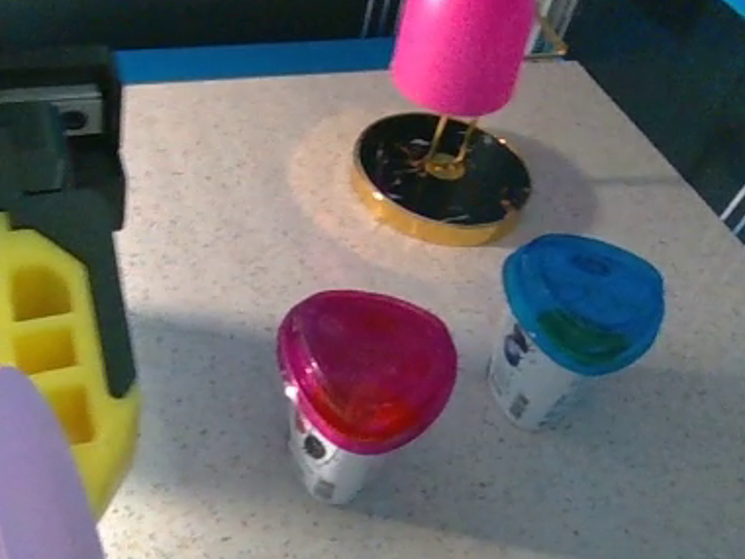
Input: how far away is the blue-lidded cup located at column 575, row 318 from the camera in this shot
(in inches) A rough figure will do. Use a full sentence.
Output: The blue-lidded cup located at column 575, row 318 has a depth from the camera of 17 in.
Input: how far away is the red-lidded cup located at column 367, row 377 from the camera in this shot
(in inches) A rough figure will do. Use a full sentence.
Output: The red-lidded cup located at column 367, row 377 has a depth from the camera of 15 in.
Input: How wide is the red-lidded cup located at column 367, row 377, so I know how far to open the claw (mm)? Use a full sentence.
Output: The red-lidded cup located at column 367, row 377 measures 85 mm across.
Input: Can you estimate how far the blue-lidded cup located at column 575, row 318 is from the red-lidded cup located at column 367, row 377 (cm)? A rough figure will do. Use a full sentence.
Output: The real-world distance between the red-lidded cup located at column 367, row 377 and the blue-lidded cup located at column 575, row 318 is approximately 14 cm.
